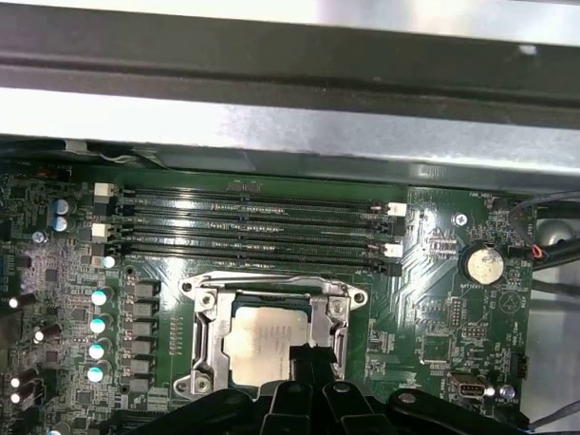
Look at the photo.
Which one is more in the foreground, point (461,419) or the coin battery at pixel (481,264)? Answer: point (461,419)
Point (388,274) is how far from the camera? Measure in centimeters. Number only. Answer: 19.5
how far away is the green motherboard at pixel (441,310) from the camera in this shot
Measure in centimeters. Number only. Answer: 21.0
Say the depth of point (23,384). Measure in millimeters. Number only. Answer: 199
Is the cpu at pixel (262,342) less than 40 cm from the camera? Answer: yep
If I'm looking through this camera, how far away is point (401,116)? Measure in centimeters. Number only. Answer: 5.7
